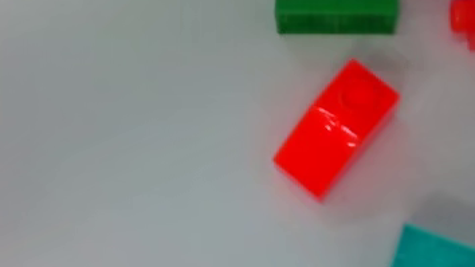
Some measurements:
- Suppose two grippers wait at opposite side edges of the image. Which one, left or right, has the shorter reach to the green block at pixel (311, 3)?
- Right.
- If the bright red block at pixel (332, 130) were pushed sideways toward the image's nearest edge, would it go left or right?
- Right.
